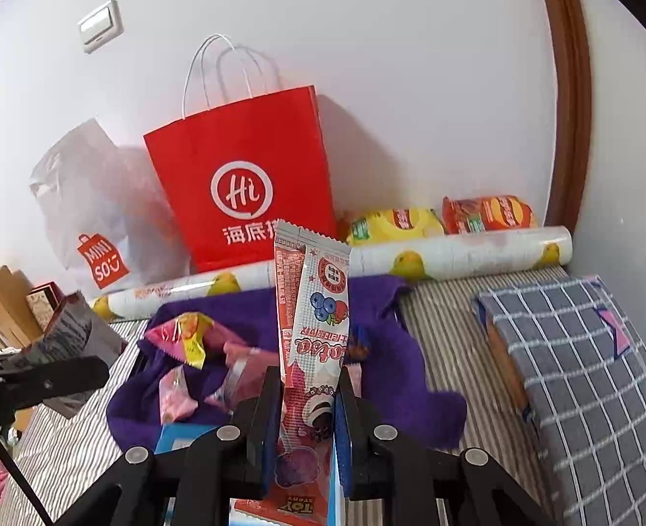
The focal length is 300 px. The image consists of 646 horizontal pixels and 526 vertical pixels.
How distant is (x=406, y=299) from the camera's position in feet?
1.274

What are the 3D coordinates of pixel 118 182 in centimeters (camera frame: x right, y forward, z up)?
(-30.0, 36.1, 13.0)

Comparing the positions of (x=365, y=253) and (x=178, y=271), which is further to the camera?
(x=178, y=271)

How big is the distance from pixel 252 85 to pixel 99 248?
353 mm

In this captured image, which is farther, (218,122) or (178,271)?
(178,271)

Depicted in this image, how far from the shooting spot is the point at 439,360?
0.986 feet

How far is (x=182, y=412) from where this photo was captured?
0.255m

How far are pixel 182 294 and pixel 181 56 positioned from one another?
14.97 inches

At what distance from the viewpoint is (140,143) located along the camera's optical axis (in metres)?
0.428

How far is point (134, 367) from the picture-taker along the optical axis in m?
0.303

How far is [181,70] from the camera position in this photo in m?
0.368

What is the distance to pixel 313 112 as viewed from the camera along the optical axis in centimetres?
32.8

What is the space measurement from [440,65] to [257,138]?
31.5 centimetres

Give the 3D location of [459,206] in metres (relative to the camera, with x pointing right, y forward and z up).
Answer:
(0.230, 0.466, 0.099)

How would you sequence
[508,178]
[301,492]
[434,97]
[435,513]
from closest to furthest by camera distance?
1. [435,513]
2. [301,492]
3. [434,97]
4. [508,178]

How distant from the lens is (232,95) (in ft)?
1.323

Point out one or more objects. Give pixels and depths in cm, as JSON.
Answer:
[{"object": "red paper carrier bag", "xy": [242, 180], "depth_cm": 37.0}]

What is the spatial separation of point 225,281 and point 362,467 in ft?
1.172
